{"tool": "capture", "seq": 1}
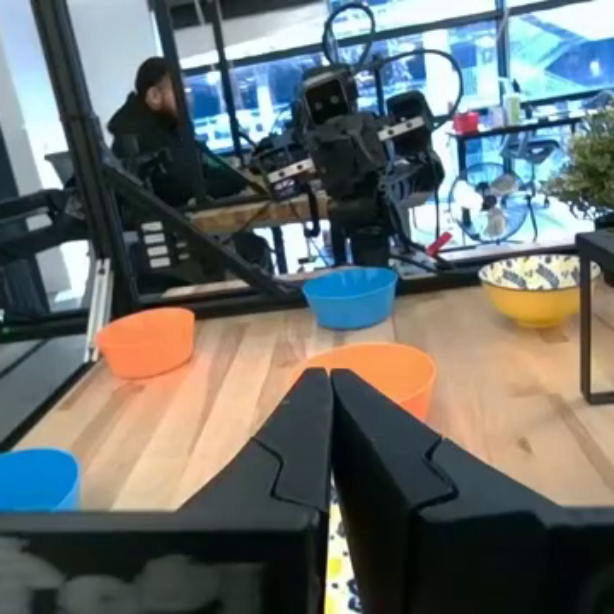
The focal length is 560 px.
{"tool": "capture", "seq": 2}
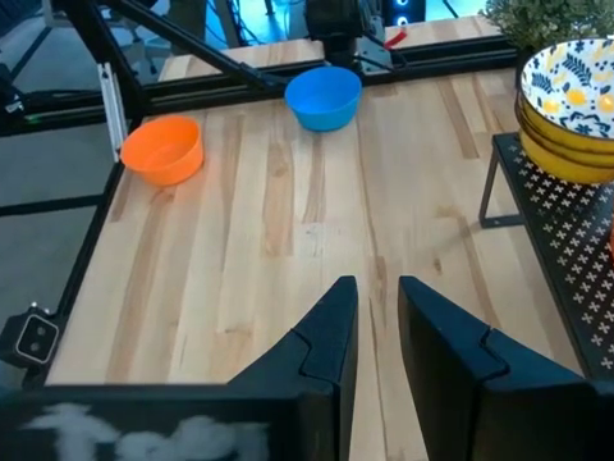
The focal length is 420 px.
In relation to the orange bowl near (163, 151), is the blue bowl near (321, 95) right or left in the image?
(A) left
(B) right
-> (B) right
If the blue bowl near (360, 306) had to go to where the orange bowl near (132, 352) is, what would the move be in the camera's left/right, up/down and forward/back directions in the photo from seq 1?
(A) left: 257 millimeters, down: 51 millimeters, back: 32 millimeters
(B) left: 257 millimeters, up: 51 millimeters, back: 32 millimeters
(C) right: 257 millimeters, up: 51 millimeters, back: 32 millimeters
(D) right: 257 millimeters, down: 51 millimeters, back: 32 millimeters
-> (A) left: 257 millimeters, down: 51 millimeters, back: 32 millimeters
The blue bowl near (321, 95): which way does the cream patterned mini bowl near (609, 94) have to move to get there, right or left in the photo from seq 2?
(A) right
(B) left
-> (B) left
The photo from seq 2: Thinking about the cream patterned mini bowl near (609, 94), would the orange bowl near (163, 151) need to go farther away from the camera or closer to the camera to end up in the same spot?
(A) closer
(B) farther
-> (A) closer
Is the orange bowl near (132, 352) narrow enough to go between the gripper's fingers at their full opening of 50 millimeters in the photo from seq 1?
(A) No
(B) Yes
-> (A) No
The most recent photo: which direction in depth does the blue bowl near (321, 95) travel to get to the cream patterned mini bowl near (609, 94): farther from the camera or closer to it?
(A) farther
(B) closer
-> (B) closer
